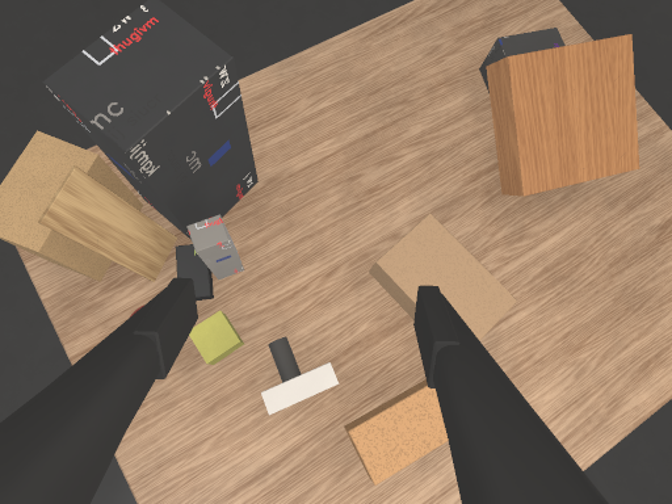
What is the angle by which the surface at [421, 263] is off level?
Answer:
0°.
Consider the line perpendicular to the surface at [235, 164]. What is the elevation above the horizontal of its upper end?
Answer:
0°.
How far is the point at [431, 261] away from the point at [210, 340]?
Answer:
22.3 centimeters.
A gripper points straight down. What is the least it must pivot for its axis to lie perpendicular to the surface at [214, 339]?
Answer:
0°.
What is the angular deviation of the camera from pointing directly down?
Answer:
16°.
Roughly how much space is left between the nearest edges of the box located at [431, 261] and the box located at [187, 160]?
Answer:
15.8 centimeters.
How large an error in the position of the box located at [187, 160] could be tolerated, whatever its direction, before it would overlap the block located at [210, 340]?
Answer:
8.2 centimeters.
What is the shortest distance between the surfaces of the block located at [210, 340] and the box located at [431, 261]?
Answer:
14.8 centimeters.
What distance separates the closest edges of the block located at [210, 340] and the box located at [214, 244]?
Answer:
3.7 centimeters.
